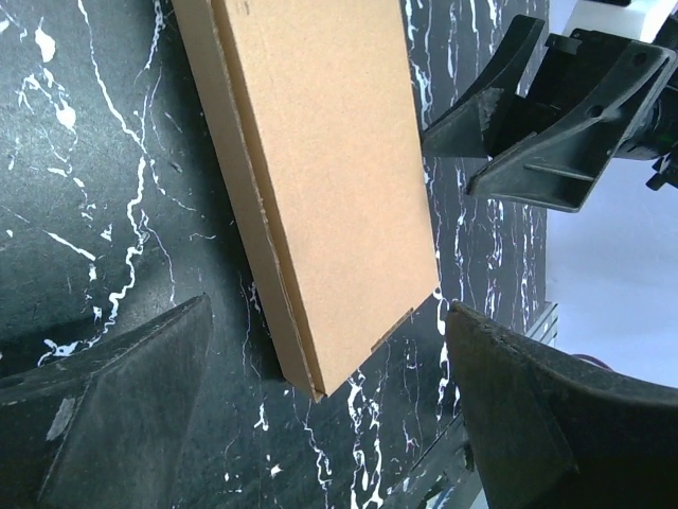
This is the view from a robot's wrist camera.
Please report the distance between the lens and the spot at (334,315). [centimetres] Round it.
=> Roughly 21 cm from the viewpoint.
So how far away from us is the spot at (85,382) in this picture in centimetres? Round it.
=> That's 8 cm.
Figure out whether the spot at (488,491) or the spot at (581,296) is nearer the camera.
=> The spot at (488,491) sits closer.
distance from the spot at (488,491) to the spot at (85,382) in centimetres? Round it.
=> Looks like 10 cm.
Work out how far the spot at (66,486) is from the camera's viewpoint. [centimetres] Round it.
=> I'd say 7 cm.
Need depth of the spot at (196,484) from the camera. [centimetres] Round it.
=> Close to 19 cm.
